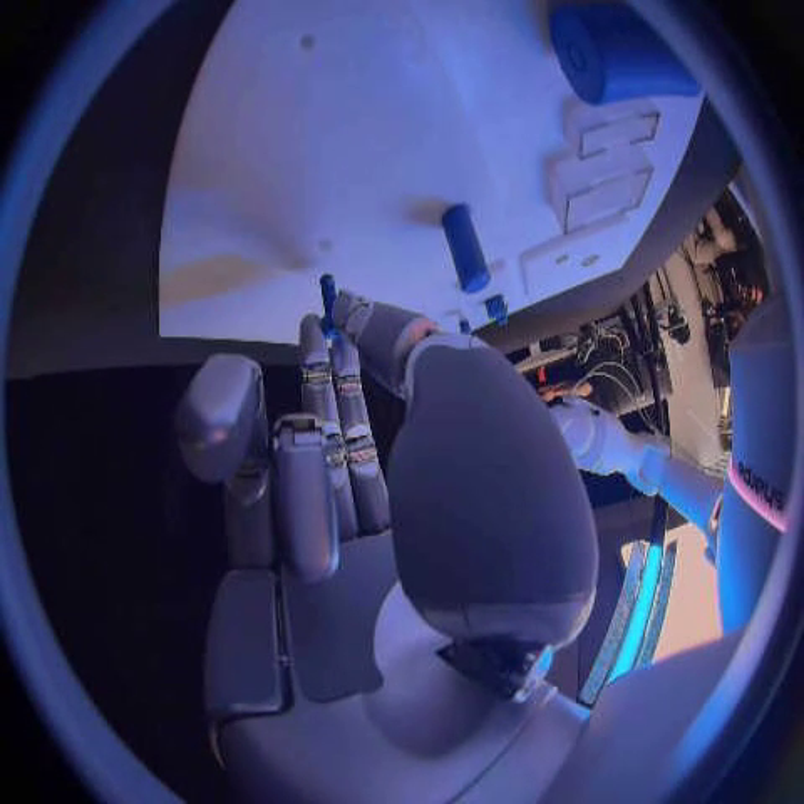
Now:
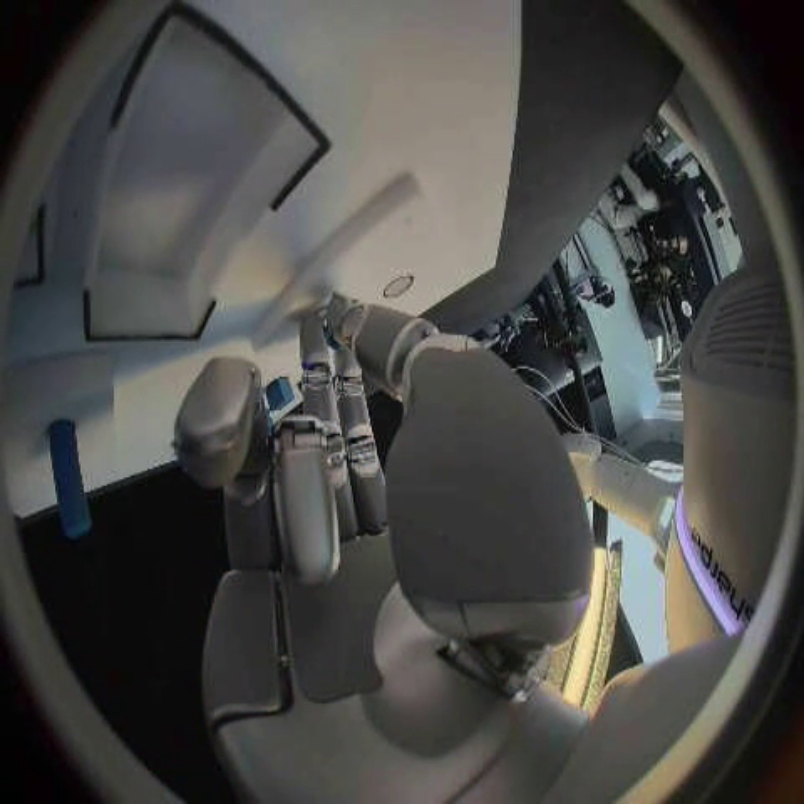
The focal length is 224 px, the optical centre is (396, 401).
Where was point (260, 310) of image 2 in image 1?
[545, 240]
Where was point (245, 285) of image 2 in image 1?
[557, 223]
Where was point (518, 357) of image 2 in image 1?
[593, 372]
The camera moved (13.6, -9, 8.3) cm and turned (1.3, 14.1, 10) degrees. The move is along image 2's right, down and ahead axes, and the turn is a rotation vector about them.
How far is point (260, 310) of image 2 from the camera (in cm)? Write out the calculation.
Match in image 1: (545, 240)
Lens distortion: too large to triangulate
Depth ≈ 9.7 cm
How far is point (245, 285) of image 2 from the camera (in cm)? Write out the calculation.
Match in image 1: (557, 223)
Lens distortion: too large to triangulate
Depth ≈ 7.7 cm
